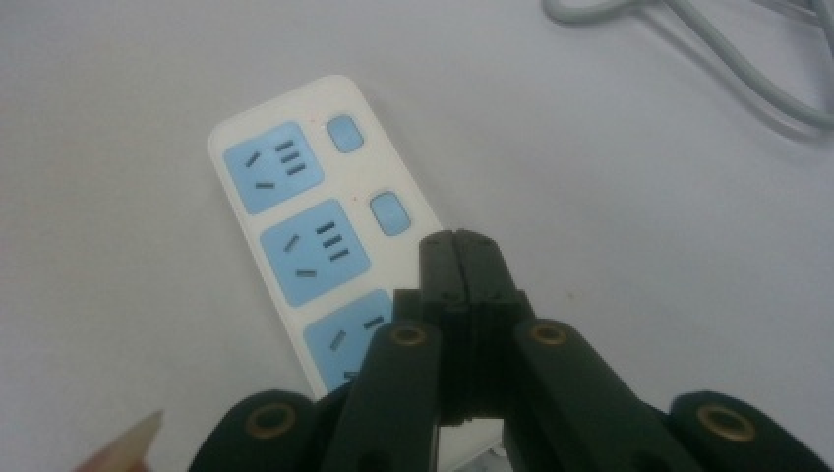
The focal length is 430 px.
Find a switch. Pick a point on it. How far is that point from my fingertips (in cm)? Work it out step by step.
Where the fingertips would meet: at (450, 260), depth ≈ 11.2 cm
Switch: at (390, 213), depth ≈ 17.0 cm
Ahead = object depth − fingertip depth = 17.0 − 11.2 = 5.8 cm
Right of the fingertips ≈ -1.9 cm
Down from the fingertips ≈ -1.5 cm
Total distance = √(ahead² + right² + down²) = √(5.8² + (-1.9)² + (-1.5)²) = 6.3 cm
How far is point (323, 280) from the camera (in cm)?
16.1
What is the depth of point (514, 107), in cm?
22.1
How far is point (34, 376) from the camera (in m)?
0.179
